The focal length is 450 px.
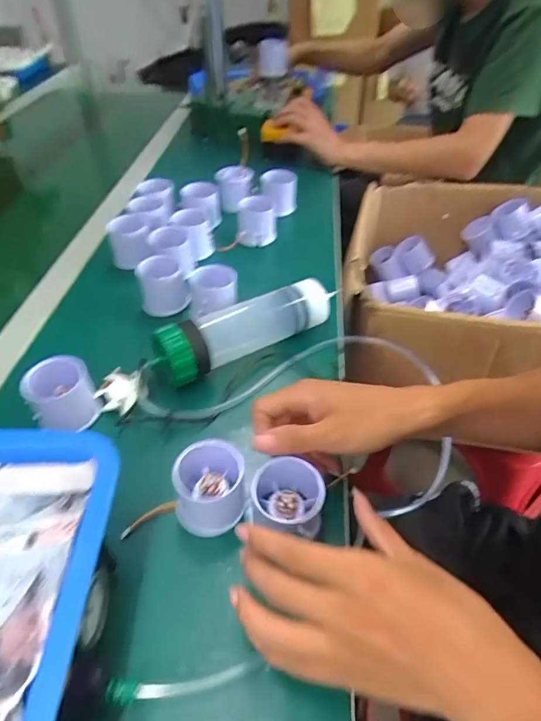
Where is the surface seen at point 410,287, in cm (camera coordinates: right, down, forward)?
(27.4, -14.4, 88.9)

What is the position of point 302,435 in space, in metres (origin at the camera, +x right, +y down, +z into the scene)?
(0.023, 0.054, 0.326)

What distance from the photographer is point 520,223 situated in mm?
792

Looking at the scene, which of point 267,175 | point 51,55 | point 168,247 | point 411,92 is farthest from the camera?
point 411,92

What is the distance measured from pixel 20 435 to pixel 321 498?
21.2cm

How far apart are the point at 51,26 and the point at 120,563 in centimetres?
193.9

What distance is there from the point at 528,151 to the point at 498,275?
15.24 inches

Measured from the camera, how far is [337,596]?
0.832ft

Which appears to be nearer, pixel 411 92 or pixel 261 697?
pixel 261 697

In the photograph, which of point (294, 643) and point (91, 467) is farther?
point (91, 467)

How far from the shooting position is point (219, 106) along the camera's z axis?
3.107 ft

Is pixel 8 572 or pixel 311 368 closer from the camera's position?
pixel 8 572

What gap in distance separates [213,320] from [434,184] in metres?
0.592

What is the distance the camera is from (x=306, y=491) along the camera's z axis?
368mm

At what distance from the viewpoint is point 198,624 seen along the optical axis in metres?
0.319

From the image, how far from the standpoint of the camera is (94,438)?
30.7cm

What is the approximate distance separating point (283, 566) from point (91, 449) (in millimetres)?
144

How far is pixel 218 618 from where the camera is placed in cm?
32.3

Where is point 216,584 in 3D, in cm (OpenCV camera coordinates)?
(-4.1, 16.8, 34.1)

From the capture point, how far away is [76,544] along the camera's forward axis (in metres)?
0.262

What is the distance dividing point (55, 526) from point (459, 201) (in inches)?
33.53

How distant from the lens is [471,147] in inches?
31.57

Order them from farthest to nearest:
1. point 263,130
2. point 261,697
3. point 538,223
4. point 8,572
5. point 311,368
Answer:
point 263,130, point 538,223, point 311,368, point 261,697, point 8,572
